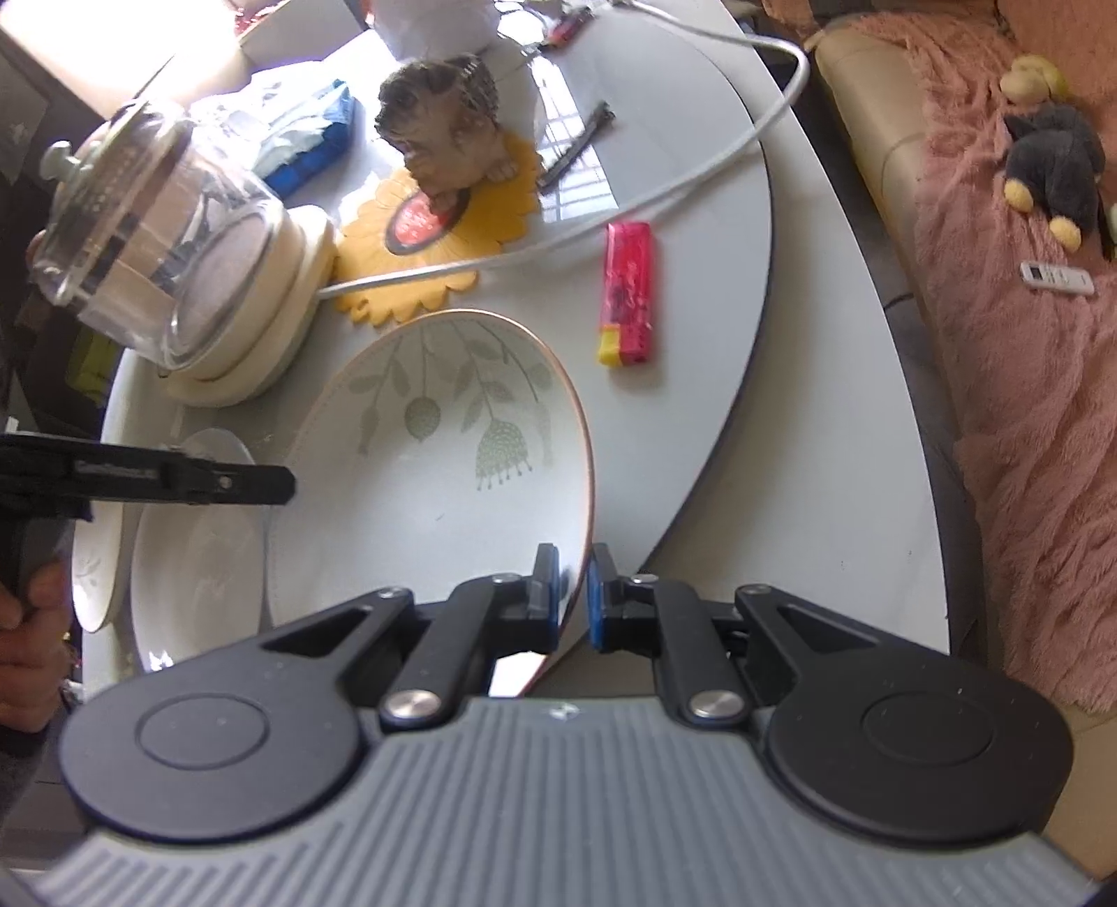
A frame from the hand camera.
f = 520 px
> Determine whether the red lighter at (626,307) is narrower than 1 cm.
No.
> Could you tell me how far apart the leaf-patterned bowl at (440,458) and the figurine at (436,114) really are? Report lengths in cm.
20.2 cm.
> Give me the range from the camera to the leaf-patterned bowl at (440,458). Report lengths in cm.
19.2 cm.
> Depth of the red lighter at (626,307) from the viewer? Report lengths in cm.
23.1 cm.
